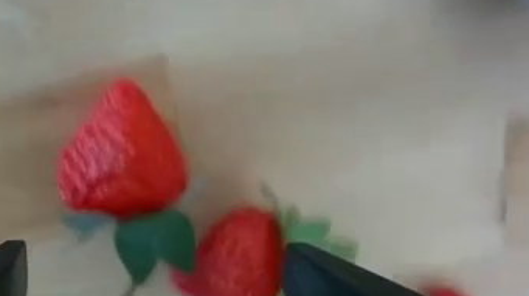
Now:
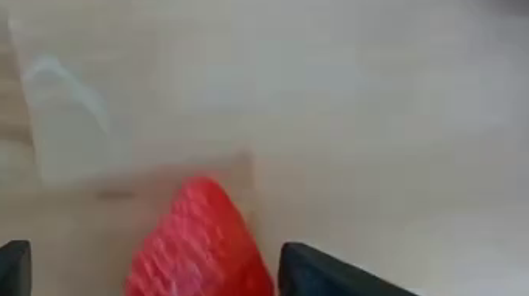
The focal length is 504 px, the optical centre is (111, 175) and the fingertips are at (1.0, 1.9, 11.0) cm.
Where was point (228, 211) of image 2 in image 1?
[147, 108]
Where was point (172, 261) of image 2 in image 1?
[99, 150]
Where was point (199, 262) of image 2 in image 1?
[122, 150]
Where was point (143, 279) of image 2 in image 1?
[70, 163]
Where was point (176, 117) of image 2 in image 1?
[93, 26]
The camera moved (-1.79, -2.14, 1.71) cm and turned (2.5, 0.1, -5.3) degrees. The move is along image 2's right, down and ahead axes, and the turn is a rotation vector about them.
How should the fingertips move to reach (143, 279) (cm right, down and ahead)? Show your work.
Same point in image 1: (70, 163)
Lens distortion: small
Corrected for the turn = (70, 163) rotated by (-2.5, -0.1, 5.3) degrees = (69, 181)
Parallax in y = 181 - 279 = -98 px
Pixels from centre = 181 - 175 = 6 px
Depth = (focal length × move down - pixels from centre × move ahead) / parallax = (504 × (-2.14) - 6 × 1.71) / (-98) = (-1078.56 - 10.26) / (-98) = -1088.82 / (-98) = 11.1 cm
Right of the camera = (x - centre x) × depth / focal length = (143 - 111) × 11.1 / 504 = 0.7 cm
Down from the camera = (y - centre y) × depth / focal length = (279 - 175) × 11.1 / 504 = 2.3 cm
Offset = (right, down, depth) - fingertips = (0.7, 2.3, 11.1) - (1.0, 1.9, 11.0) = (-0.3, 0.4, 0.1) cm
Would the fingertips close on that exact spot? yes
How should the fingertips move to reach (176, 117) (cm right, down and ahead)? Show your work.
Same point in image 1: (93, 26)
Lens distortion: small
Corrected for the turn = (93, 26) rotated by (-2.5, -0.1, 5.3) degrees = (105, 49)
Parallax in x = 105 - 176 = -71 px
Pixels from centre = 105 - 111 = -6 px
Depth = (focal length × move right - pixels from centre × move ahead) / parallax = (504 × (-1.79) - (-6) × 1.71) / (-71) = (-902.16 - (-10.26)) / (-71) = -891.9 / (-71) = 12.6 cm
Right of the camera = (x - centre x) × depth / focal length = (176 - 111) × 12.6 / 504 = 1.6 cm
Down from the camera = (y - centre y) × depth / focal length = (117 - 175) × 12.6 / 504 = -1.4 cm
Offset = (right, down, depth) - fingertips = (1.6, -1.4, 12.6) - (1.0, 1.9, 11.0) = (0.6, -3.3, 1.6) cm
Would the fingertips close on that exact spot? no
